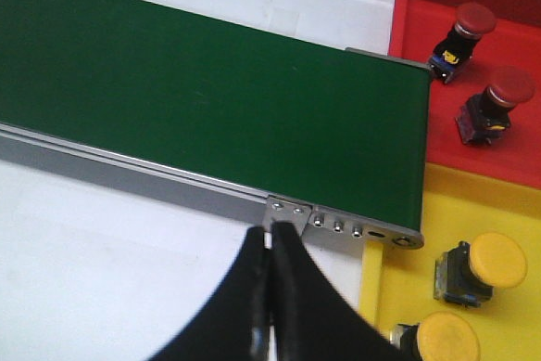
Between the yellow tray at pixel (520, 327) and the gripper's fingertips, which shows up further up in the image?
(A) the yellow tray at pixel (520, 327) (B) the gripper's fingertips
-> B
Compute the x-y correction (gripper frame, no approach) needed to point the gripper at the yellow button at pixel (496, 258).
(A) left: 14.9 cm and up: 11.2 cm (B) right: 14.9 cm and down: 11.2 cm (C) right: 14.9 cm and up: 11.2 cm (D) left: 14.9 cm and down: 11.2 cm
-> B
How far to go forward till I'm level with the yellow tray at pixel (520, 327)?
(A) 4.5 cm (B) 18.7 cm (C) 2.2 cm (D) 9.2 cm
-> B
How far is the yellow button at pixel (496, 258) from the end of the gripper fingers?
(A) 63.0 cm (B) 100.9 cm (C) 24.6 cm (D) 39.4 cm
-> C
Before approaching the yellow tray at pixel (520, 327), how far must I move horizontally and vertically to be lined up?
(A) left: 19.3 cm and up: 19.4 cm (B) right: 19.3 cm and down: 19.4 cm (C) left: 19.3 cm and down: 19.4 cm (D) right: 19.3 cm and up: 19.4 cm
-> B
